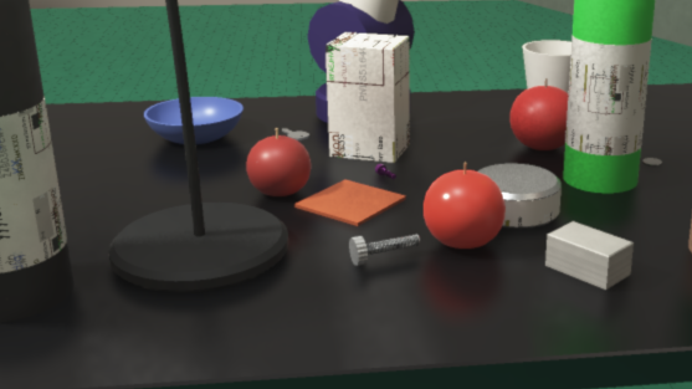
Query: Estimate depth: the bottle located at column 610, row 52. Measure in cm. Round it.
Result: 82
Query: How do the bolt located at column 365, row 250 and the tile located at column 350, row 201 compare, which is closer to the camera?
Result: bolt
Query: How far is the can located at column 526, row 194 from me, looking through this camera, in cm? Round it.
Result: 79
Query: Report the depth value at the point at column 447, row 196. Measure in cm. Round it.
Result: 74
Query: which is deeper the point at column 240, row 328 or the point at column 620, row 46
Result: point at column 620, row 46
